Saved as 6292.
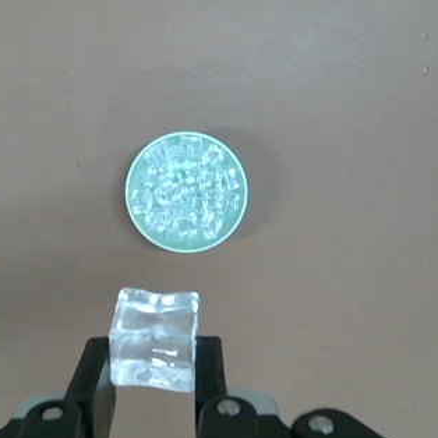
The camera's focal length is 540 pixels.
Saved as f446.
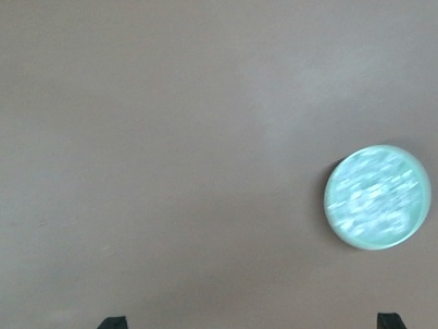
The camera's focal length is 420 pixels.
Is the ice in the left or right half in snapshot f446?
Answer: right
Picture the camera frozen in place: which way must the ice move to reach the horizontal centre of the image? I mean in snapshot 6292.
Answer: right
